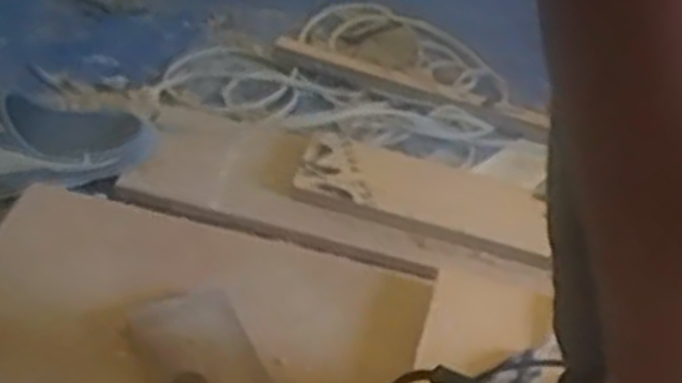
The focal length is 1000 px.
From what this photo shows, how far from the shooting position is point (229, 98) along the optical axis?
121.6cm

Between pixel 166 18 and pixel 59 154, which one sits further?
pixel 166 18

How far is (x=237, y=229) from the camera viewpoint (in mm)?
1024

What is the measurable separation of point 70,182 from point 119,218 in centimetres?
6.8

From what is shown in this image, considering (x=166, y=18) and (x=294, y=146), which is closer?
(x=294, y=146)

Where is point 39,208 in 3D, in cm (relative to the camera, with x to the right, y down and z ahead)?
(-30.4, 1.7, 100.8)

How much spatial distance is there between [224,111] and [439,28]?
0.393 metres

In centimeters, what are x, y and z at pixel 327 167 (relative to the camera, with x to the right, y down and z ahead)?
(-1.5, -2.6, 109.5)

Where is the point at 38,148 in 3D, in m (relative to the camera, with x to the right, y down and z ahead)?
(-0.315, -0.045, 1.042)

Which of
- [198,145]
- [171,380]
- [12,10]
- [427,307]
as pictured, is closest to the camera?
[171,380]

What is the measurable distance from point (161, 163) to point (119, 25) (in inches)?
12.02

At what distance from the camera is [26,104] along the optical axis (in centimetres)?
109.7

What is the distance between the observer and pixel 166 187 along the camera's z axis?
1.059 m

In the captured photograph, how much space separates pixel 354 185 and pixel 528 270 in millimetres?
205

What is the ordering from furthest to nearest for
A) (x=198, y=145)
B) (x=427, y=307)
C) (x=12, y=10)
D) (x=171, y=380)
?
1. (x=12, y=10)
2. (x=198, y=145)
3. (x=427, y=307)
4. (x=171, y=380)

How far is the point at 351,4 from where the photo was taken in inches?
56.74

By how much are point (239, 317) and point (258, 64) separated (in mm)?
463

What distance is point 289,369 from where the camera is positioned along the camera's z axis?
888 mm

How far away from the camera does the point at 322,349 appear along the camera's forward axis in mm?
916

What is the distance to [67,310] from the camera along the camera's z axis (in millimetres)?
908

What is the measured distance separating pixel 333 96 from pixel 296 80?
5.2 cm

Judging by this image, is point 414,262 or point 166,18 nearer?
point 414,262

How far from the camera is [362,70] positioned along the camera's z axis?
4.265 feet
